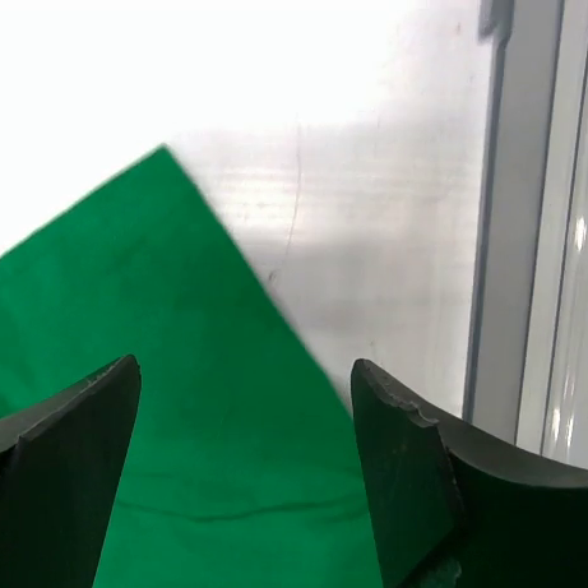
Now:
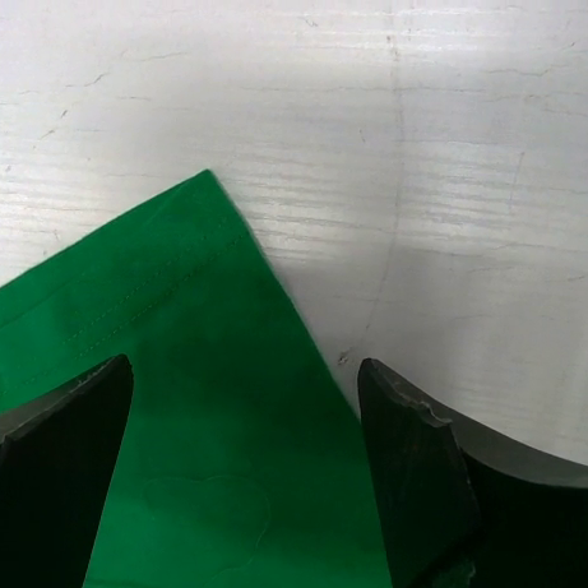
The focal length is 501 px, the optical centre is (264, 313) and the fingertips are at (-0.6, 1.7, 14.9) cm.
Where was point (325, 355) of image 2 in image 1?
[259, 275]
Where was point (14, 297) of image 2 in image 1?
[24, 254]
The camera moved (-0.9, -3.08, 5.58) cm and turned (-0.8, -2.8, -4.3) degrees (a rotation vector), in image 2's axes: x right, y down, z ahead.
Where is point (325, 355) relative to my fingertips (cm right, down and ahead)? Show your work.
Same point in image 1: (259, 275)
Lens distortion: small
Corrected for the turn = (259, 275) rotated by (0.8, 2.8, 4.3) degrees = (287, 269)
Parallax in y = 269 - 355 = -86 px
Pixels from centre = 269 - 313 = -44 px
Depth = (focal length * move down - pixels from centre * move ahead) / parallax = (501 * (-3.08) - (-44) * 5.58) / (-86) = (-1543.08 - (-245.52)) / (-86) = -1297.56 / (-86) = 15.1 cm
Right of the camera = (x - centre x) * depth / focal length = (325 - 264) * 15.1 / 501 = 1.8 cm
Down from the camera = (y - centre y) * depth / focal length = (355 - 313) * 15.1 / 501 = 1.3 cm
From the fingertips = (right, down, depth) - fingertips = (1.8, 1.3, 15.1) - (-0.6, 1.7, 14.9) = (2.4, -0.4, 0.2) cm
Would the fingertips close on that exact spot? maybe
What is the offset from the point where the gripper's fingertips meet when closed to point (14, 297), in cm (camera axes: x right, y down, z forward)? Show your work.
Same point in image 1: (24, 254)
Lens distortion: small
Corrected for the turn = (24, 254) rotated by (0.8, 2.8, 4.3) degrees = (58, 232)
Parallax in y = 232 - 297 = -65 px
Pixels from centre = 232 - 313 = -81 px
Depth = (focal length * move down - pixels from centre * move ahead) / parallax = (501 * (-3.08) - (-81) * 5.58) / (-65) = (-1543.08 - (-451.98)) / (-65) = -1091.1 / (-65) = 16.8 cm
Right of the camera = (x - centre x) * depth / focal length = (14 - 264) * 16.8 / 501 = -8.4 cm
Down from the camera = (y - centre y) * depth / focal length = (297 - 313) * 16.8 / 501 = -0.5 cm
From the fingertips = (right, down, depth) - fingertips = (-8.4, -0.5, 16.8) - (-0.6, 1.7, 14.9) = (-7.8, -2.2, 1.9) cm
Would the fingertips close on that exact spot? no
